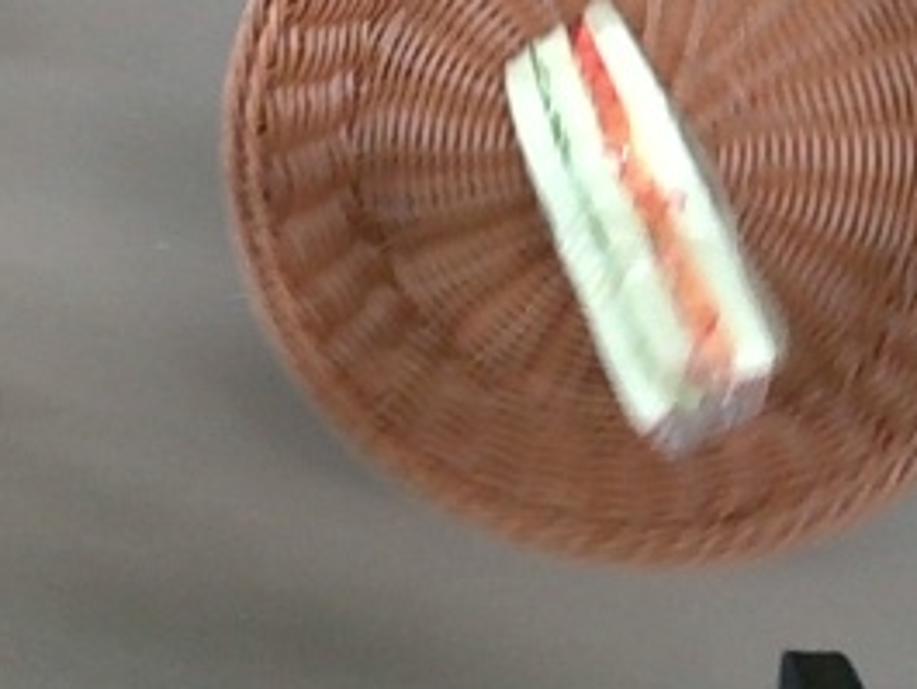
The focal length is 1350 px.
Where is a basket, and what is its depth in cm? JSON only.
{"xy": [420, 84], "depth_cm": 50.0}
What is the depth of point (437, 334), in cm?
51.9
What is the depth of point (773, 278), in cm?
50.1
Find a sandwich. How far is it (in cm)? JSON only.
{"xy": [641, 226], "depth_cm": 41.8}
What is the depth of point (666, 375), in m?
0.398
